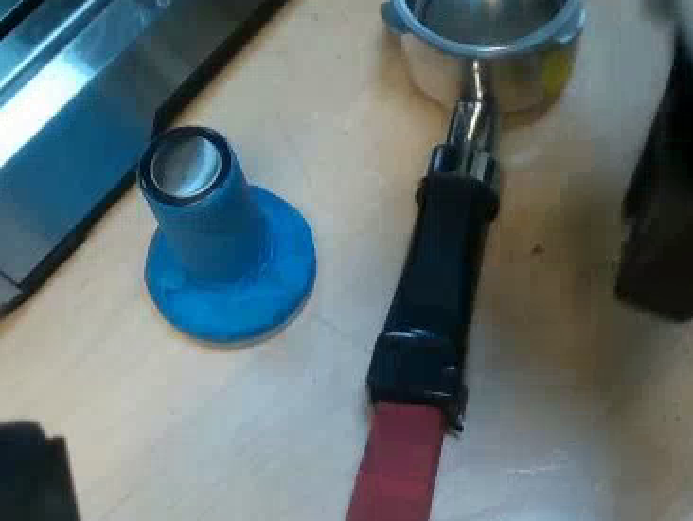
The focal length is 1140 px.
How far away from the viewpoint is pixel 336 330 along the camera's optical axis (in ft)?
1.143

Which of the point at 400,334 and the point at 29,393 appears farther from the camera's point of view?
the point at 29,393

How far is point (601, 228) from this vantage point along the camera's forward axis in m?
0.353

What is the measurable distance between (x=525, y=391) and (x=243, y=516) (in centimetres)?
8.8

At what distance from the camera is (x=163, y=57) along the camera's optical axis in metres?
0.348

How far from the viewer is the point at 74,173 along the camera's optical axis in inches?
13.50

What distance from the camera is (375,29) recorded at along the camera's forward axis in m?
0.390

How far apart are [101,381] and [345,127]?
11.0cm

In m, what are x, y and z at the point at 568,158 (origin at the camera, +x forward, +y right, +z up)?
(0.364, 0.071, 0.033)

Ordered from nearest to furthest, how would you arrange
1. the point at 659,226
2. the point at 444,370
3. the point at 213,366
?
1. the point at 659,226
2. the point at 444,370
3. the point at 213,366

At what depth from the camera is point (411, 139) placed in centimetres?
37.2

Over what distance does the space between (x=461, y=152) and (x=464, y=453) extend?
8.9 centimetres

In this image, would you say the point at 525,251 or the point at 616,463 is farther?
the point at 525,251

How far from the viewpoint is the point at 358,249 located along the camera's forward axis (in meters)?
0.358

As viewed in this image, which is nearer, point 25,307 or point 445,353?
point 445,353

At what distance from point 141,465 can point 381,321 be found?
3.15 inches

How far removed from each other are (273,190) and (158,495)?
10.0 centimetres

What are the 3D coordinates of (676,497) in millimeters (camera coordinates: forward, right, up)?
(318, 93, -67)

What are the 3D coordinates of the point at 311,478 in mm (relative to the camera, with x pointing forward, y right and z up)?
(331, -10, -62)

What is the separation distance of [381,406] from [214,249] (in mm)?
62

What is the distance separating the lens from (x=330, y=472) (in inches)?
13.03

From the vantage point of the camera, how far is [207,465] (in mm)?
336

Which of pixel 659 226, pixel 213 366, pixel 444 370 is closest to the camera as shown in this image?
pixel 659 226
